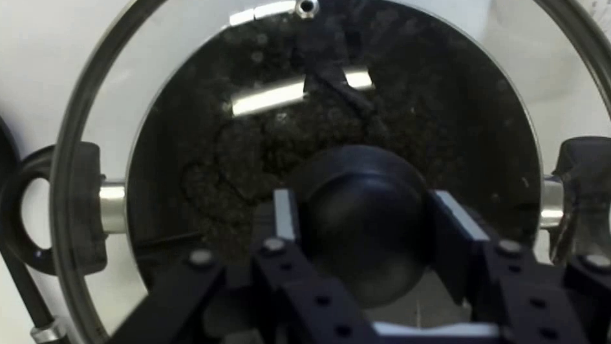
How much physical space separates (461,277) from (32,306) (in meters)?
0.346

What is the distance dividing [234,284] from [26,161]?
20.2cm

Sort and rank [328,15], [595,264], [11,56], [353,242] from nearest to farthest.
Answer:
1. [595,264]
2. [353,242]
3. [328,15]
4. [11,56]

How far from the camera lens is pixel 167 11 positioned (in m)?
0.209

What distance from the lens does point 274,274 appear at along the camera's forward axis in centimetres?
11.3

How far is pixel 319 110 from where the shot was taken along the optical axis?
0.690ft

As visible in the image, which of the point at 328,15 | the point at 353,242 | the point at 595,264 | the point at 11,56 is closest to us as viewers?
the point at 595,264

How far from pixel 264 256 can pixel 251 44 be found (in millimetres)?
117

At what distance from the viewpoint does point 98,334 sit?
0.697ft

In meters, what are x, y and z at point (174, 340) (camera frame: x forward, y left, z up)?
(0.089, 0.025, -0.032)

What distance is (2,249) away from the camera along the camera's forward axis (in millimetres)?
352

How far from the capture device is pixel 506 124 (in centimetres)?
21.5

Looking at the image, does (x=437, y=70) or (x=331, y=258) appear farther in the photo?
(x=437, y=70)

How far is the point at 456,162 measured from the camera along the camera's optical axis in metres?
0.215

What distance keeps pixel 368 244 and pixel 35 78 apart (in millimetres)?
313

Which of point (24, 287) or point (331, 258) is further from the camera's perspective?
point (24, 287)

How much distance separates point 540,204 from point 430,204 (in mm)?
80

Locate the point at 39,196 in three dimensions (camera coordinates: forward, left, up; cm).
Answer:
(36.2, 21.1, -1.9)

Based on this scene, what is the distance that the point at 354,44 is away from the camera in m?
0.210

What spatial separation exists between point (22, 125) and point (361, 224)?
315 mm

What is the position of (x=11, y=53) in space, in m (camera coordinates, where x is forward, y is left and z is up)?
(0.346, 0.224, 0.090)

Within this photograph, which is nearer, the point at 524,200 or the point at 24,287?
the point at 524,200

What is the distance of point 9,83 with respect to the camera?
13.73 inches
